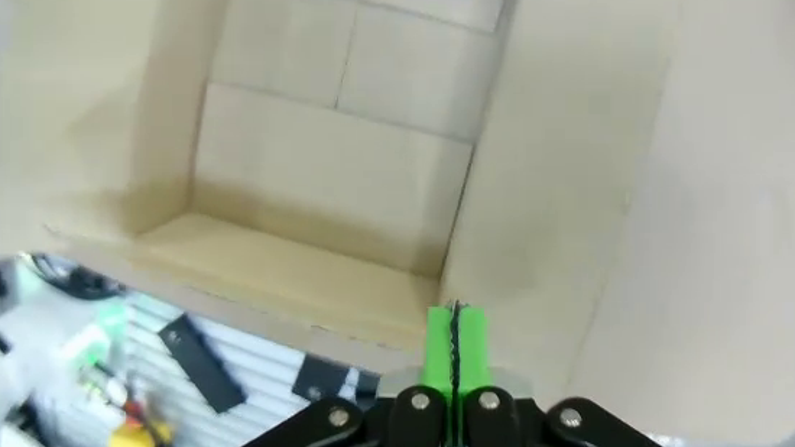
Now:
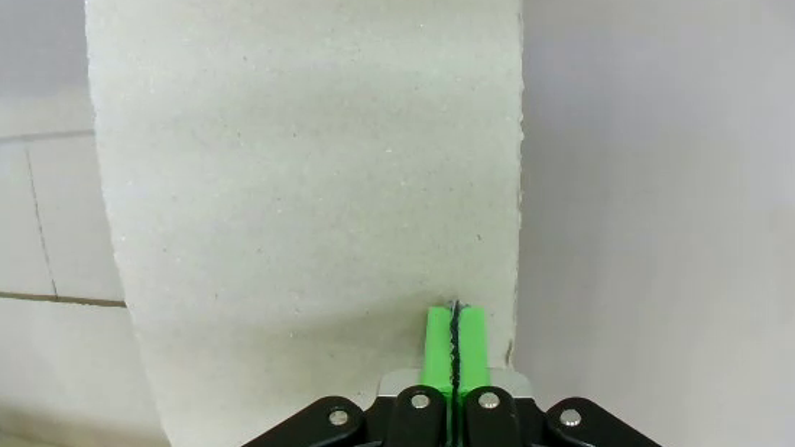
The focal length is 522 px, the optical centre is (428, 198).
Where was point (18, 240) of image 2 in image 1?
[321, 63]
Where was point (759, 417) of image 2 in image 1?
[743, 332]
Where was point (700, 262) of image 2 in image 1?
[724, 199]
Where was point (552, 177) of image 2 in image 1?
[659, 121]
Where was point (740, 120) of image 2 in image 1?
[760, 125]
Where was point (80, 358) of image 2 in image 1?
[331, 154]
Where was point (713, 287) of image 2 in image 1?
[729, 218]
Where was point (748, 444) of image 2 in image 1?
[732, 354]
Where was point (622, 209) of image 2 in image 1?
[689, 151]
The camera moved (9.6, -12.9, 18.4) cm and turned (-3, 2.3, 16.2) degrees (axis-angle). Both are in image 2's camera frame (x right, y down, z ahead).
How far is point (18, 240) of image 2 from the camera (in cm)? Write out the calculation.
Same point in image 1: (321, 63)
Lens distortion: too large to triangulate
Depth: about 23.3 cm
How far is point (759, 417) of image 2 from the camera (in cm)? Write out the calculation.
Same point in image 1: (743, 332)
Lens distortion: too large to triangulate
Depth: about 28.3 cm
